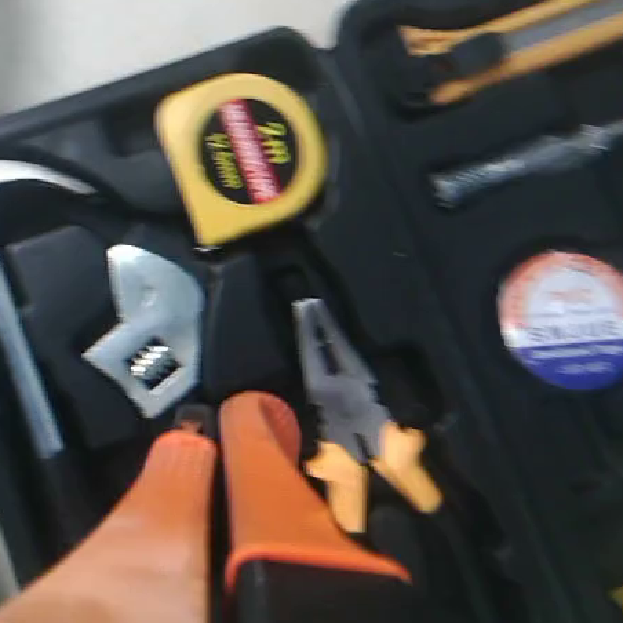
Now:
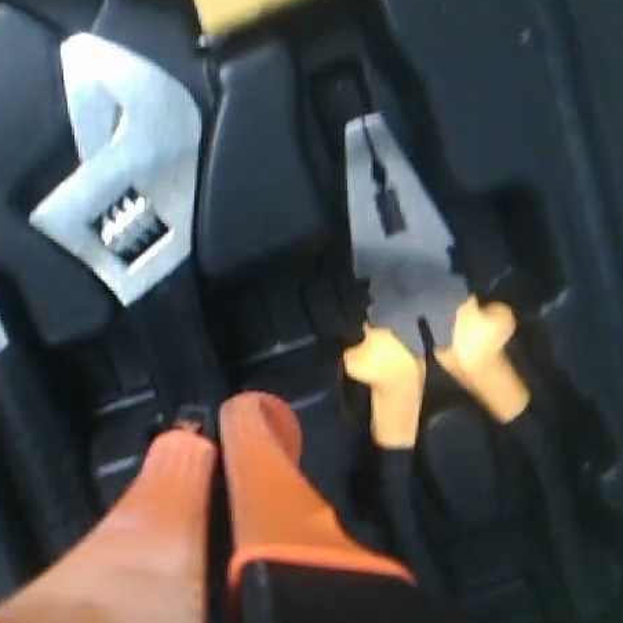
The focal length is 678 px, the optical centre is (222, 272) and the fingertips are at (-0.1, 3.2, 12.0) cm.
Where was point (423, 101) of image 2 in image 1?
[344, 291]
